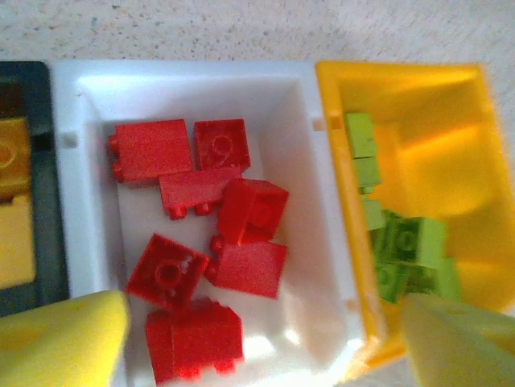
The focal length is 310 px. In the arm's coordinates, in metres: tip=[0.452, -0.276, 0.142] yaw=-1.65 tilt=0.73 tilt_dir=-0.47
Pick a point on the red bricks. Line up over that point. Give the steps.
Red bricks: pixel (241, 210)
Spot straight below the gripper: (212, 283)
Error right in the image ≈ 0.011 m
Error up in the image ≈ 0.039 m
Image right, in the arm's axes = (cos(yaw), sin(yaw)) = (cos(-1.65), sin(-1.65)) = (-0.079, -0.997)
Image up, in the arm's axes = (-sin(yaw), cos(yaw)) = (0.997, -0.079)
Move = error right × image right + error up × image up = 0.011 × (-0.079, -0.997) + 0.039 × (0.997, -0.079) = (0.038, -0.014) m
Goal = tip + move = (0.452, -0.276) + (0.038, -0.014) = (0.490, -0.290) m
Distance to move = √(0.038² + (-0.014)²) = 0.040 m
Lined up before the move (within 0.02 m)? 0.040 ≥ 0.02, so no
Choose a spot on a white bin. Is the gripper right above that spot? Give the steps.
White bin: pixel (185, 76)
Spot straight below the gripper: (212, 283)
Error right in the image ≈ -0.024 m
Error up in the image ≈ 0.095 m
Image right, in the arm's axes = (cos(yaw), sin(yaw)) = (cos(-1.65), sin(-1.65)) = (-0.079, -0.997)
Image up, in the arm's axes = (-sin(yaw), cos(yaw)) = (0.997, -0.079)
Move = error right × image right + error up × image up = -0.024 × (-0.079, -0.997) + 0.095 × (0.997, -0.079) = (0.097, 0.016) m
Goal = tip + move = (0.452, -0.276) + (0.097, 0.016) = (0.549, -0.260) m
Distance to move = √(0.097² + 0.016²) = 0.098 m
Lined up (within 0.02 m)? 0.098 ≥ 0.02, so no
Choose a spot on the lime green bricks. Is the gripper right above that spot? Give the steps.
Lime green bricks: pixel (410, 243)
Spot straight below the gripper: (212, 283)
Error right in the image ≈ 0.130 m
Error up in the image ≈ 0.023 m
Image right, in the arm's axes = (cos(yaw), sin(yaw)) = (cos(-1.65), sin(-1.65)) = (-0.079, -0.997)
Image up, in the arm's axes = (-sin(yaw), cos(yaw)) = (0.997, -0.079)
Move = error right × image right + error up × image up = 0.130 × (-0.079, -0.997) + 0.023 × (0.997, -0.079) = (0.013, -0.131) m
Goal = tip + move = (0.452, -0.276) + (0.013, -0.131) = (0.465, -0.407) m
Distance to move = √(0.013² + (-0.131)²) = 0.132 m
Lined up (within 0.02 m)? 0.132 ≥ 0.02, so no
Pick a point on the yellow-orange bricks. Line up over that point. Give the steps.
Yellow-orange bricks: pixel (12, 210)
Spot straight below the gripper: (212, 283)
Error right in the image ≈ -0.100 m
Error up in the image ≈ 0.037 m
Image right, in the arm's axes = (cos(yaw), sin(yaw)) = (cos(-1.65), sin(-1.65)) = (-0.079, -0.997)
Image up, in the arm's axes = (-sin(yaw), cos(yaw)) = (0.997, -0.079)
Move = error right × image right + error up × image up = -0.100 × (-0.079, -0.997) + 0.037 × (0.997, -0.079) = (0.045, 0.097) m
Goal = tip + move = (0.452, -0.276) + (0.045, 0.097) = (0.497, -0.179) m
Distance to move = √(0.045² + 0.097²) = 0.107 m
Lined up before the move (within 0.02 m)? 0.107 ≥ 0.02, so no
